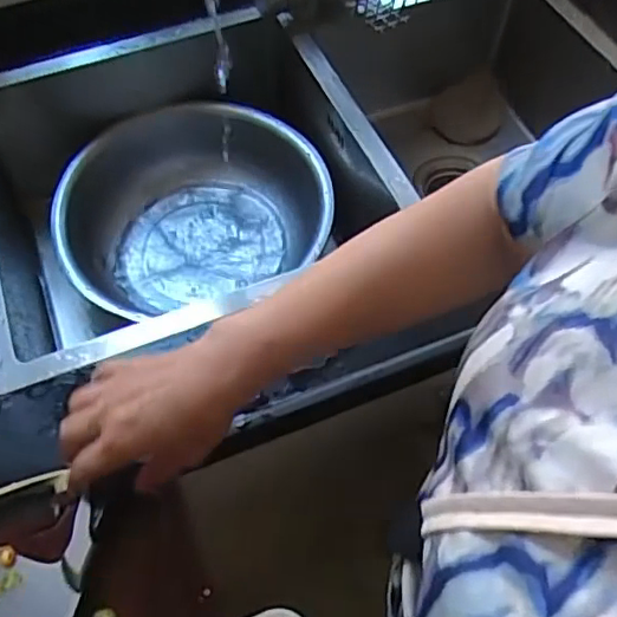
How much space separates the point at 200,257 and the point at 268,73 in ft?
0.84

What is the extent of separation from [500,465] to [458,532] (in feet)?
0.11

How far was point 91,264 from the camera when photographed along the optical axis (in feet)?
2.79

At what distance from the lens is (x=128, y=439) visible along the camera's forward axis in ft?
1.40

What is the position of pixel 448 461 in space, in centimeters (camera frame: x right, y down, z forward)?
(6.8, 7.4, 33.6)

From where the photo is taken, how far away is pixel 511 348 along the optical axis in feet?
1.05

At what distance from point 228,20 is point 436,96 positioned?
0.32m

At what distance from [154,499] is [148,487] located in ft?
0.03

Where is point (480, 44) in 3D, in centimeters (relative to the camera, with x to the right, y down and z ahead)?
(23.6, -36.5, 91.8)

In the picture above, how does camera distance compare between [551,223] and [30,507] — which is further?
[30,507]

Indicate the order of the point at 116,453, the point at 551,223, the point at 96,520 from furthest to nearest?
the point at 96,520 > the point at 116,453 > the point at 551,223

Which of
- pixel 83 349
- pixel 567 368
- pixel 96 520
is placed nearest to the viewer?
pixel 567 368

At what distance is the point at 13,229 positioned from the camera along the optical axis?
84.3 cm

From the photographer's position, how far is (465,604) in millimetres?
280

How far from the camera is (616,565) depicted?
9.83 inches

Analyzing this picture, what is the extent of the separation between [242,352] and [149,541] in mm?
157

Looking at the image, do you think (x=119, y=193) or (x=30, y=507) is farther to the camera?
(x=119, y=193)

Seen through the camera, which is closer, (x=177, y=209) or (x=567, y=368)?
(x=567, y=368)

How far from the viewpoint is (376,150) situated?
71.5 centimetres

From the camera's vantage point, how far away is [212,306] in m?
0.63

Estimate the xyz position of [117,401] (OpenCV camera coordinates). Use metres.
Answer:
(-0.125, 0.060, 0.437)

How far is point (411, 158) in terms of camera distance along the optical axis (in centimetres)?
102.8

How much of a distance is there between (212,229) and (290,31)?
0.28m
